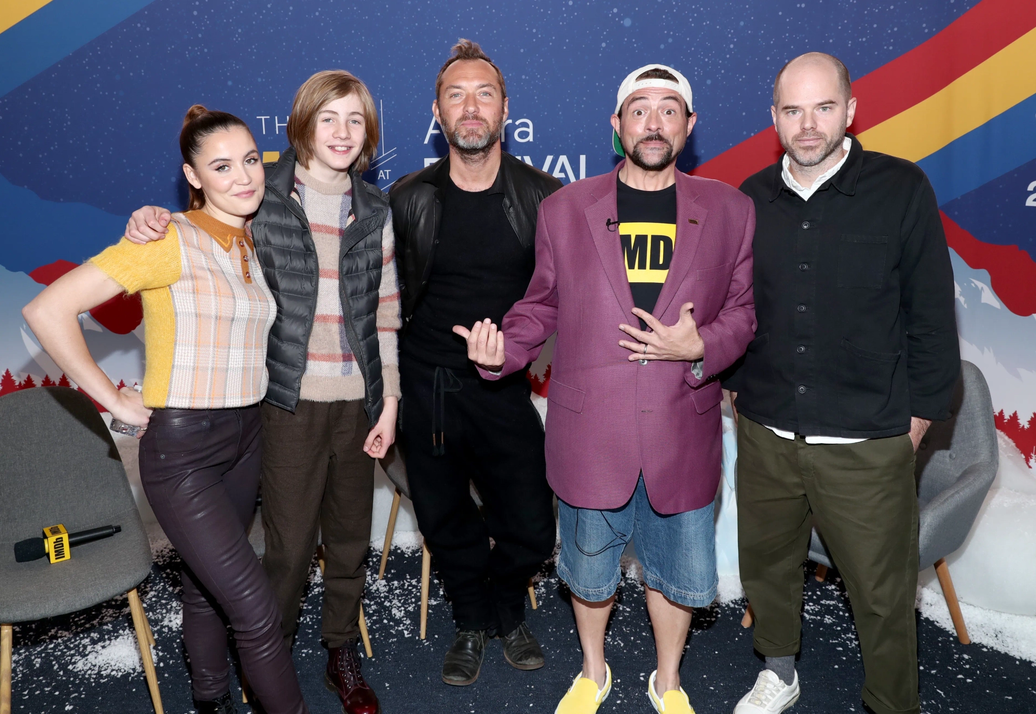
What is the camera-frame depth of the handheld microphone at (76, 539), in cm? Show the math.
Edges: (14, 553), (120, 526)
Real size across the line of sight ~ 39.1 cm
Size in the image = sqrt((120 - 14)**2 + (553 - 526)**2) = 109 px
Focal length ~ 760 px
Depth = focal length * real size / size in the image = 760 * 39.1 / 109 = 272.6 cm
